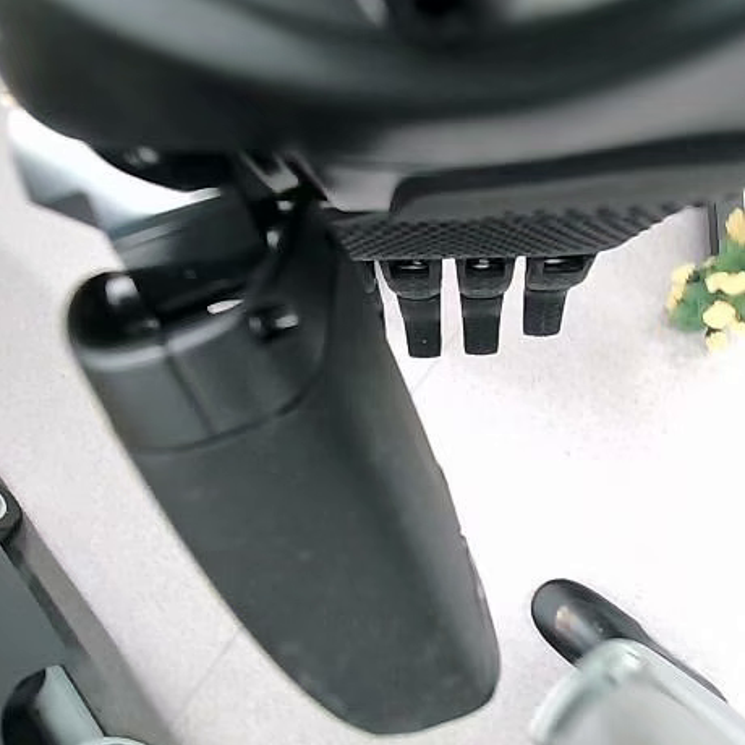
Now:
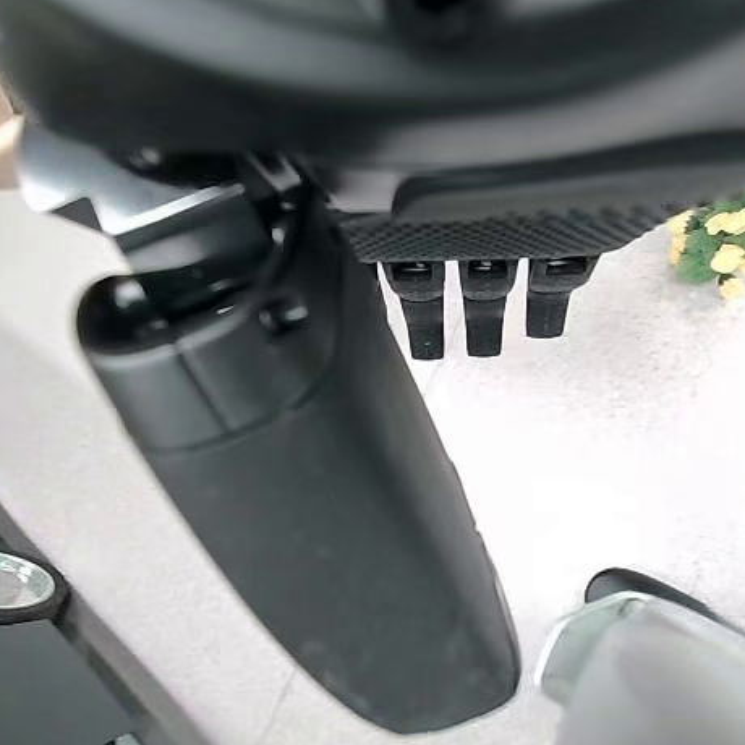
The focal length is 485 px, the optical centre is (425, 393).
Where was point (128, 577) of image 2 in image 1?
[86, 513]
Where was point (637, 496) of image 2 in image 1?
[597, 516]
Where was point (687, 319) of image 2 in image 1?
[671, 362]
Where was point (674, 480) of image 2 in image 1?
[633, 507]
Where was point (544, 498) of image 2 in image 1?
[511, 503]
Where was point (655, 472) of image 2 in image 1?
[617, 496]
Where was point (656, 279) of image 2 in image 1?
[650, 320]
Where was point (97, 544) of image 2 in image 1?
[59, 476]
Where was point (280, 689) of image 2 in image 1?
[223, 643]
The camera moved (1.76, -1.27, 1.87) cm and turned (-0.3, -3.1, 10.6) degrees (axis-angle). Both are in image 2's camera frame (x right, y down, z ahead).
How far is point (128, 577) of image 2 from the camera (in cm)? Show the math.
Match in image 1: (86, 513)
Lens distortion: small
Without the rotation = (86, 513) rotated by (0.3, 3.1, -10.6) degrees = (150, 562)
Shift in x = 150 − 128 = 22 px
Pixels from centre = 150 − 425 = -275 px
Depth = (focal length × move right − pixels from centre × move ahead) / shift = (485 × 1.76 − (-275) × 1.87) / 22 = (853.6 − (-514.25)) / 22 = 1367.85 / 22 = 62.2 cm
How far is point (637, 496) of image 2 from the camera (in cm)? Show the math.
Match in image 1: (597, 516)
Lens distortion: small
Without the rotation = (597, 516) rotated by (0.3, 3.1, -10.6) degrees = (647, 479)
Shift in y = 479 − 496 = -17 px
Pixels from centre = 479 − 393 = 86 px
Depth = (focal length × move down − pixels from centre × move ahead) / shift = (485 × (-1.27) − 86 × 1.87) / (-17) = (-615.95 − 160.82) / (-17) = -776.77 / (-17) = 45.7 cm
